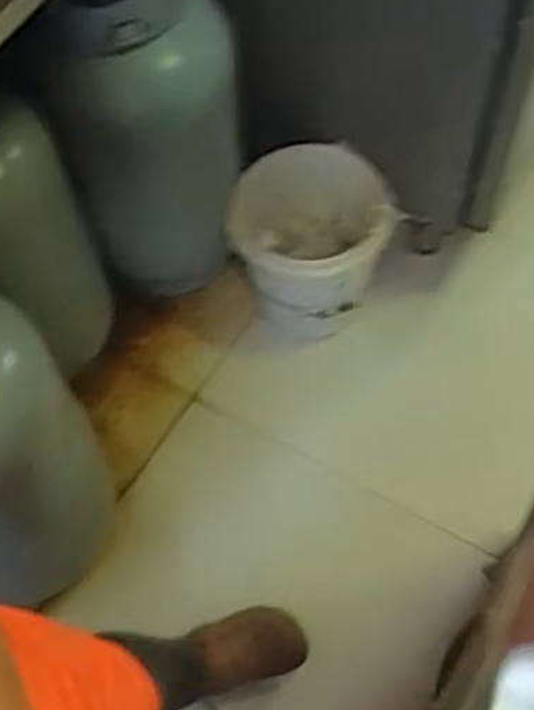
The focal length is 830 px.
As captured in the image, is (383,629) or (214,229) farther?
(214,229)

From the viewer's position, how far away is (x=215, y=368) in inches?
61.20

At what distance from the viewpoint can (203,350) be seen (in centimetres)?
158.2

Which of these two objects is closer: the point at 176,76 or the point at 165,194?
the point at 176,76

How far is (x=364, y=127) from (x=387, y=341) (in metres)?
0.409

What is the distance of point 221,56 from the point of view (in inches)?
52.52

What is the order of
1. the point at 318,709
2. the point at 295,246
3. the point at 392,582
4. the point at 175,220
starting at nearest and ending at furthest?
1. the point at 318,709
2. the point at 392,582
3. the point at 175,220
4. the point at 295,246

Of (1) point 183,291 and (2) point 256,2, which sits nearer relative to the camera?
(2) point 256,2

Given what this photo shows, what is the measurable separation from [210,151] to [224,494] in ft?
1.917

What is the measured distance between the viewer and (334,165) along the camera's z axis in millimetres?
1530

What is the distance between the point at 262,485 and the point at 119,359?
1.213 ft

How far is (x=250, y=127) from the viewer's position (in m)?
1.492

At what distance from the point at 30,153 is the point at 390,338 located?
768 mm

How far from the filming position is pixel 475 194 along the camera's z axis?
4.719ft

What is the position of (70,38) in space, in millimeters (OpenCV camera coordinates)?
(-275, -440, 1225)

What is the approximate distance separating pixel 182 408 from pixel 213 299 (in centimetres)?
22.0

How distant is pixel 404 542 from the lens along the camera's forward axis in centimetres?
139.9

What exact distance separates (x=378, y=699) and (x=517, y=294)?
858 millimetres

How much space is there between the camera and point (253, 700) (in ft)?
4.132

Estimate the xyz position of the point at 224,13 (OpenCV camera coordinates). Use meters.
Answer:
(-0.063, -0.499, 1.291)

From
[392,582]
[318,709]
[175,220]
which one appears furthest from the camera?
[175,220]

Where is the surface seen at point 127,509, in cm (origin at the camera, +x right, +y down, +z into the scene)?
(-24.6, 27.4, 145.5)

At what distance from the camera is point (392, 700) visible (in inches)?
47.73
